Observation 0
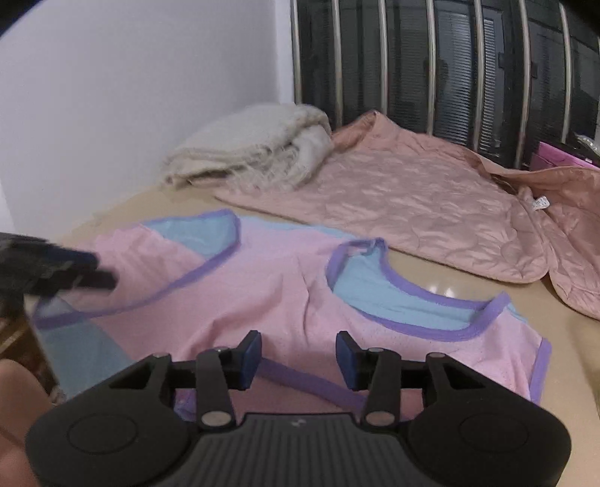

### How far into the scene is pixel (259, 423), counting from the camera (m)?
0.055 m

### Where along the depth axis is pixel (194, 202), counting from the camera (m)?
0.437 m

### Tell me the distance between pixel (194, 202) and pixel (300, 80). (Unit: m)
0.588 m

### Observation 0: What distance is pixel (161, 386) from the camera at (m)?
0.065 m

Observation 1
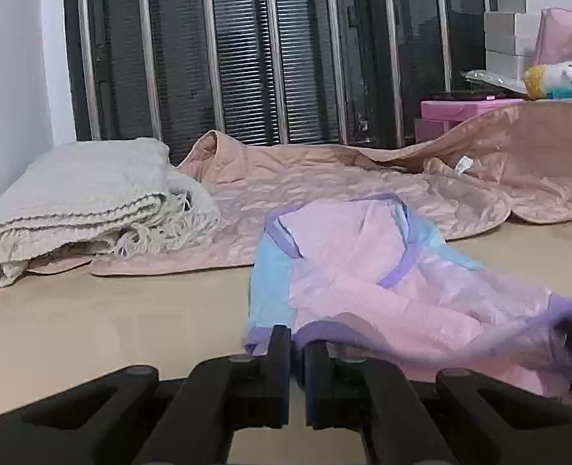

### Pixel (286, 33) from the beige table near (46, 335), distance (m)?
0.874 m

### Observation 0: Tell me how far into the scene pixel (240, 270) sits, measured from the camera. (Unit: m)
0.258 m

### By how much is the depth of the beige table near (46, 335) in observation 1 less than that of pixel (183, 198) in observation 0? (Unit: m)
0.077 m

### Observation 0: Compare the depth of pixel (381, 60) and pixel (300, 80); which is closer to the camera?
Pixel (381, 60)

